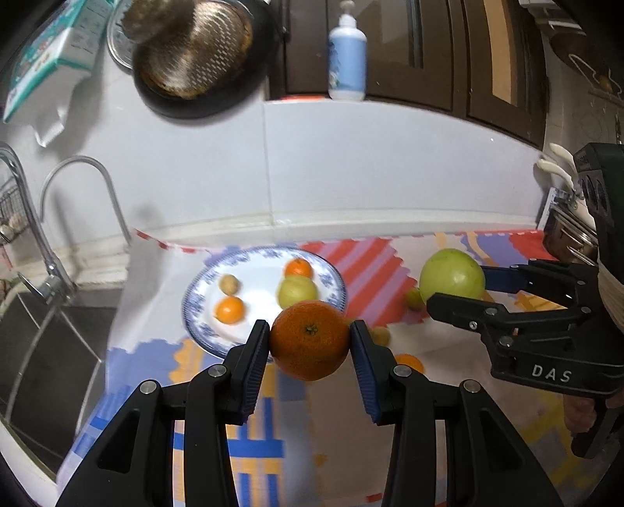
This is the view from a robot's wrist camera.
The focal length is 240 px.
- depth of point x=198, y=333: 25 centimetres
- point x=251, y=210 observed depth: 39 centimetres
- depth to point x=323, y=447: 16 centimetres
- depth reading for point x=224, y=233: 39 centimetres
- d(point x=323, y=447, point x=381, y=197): 38 centimetres
